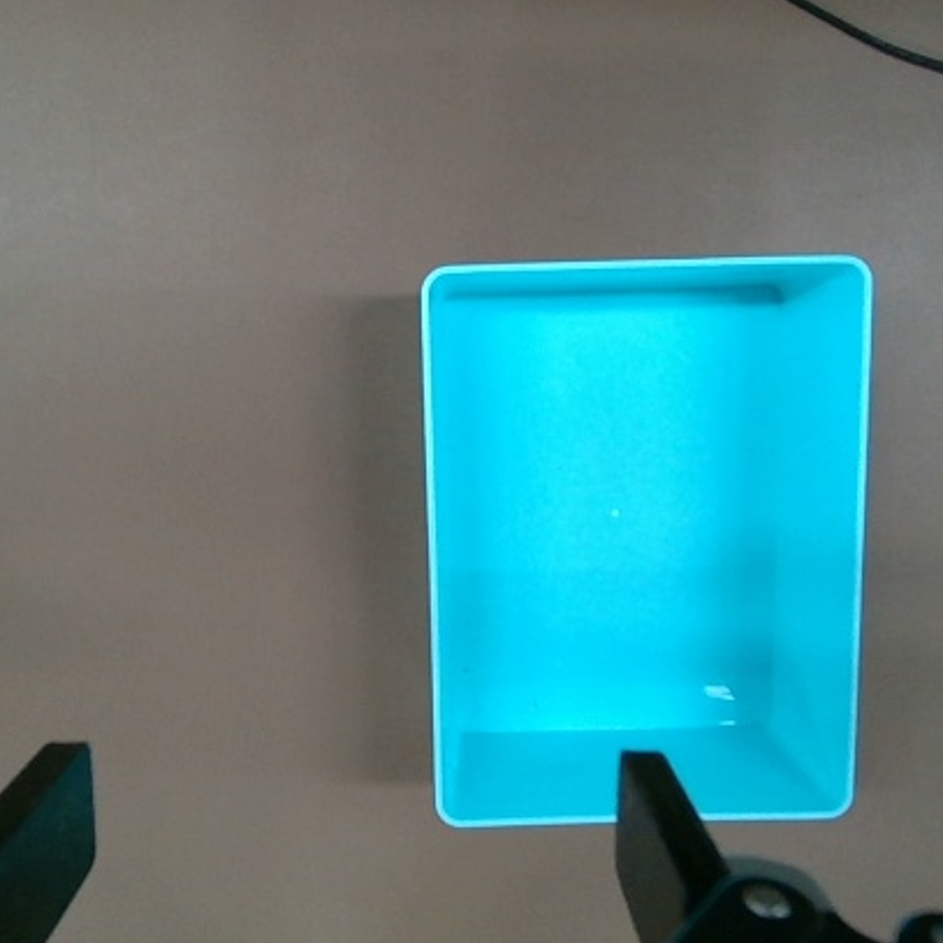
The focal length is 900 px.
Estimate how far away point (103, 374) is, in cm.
57.9
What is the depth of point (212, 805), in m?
0.614
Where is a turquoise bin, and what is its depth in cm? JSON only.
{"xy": [645, 425], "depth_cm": 58.3}
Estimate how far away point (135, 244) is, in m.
0.570
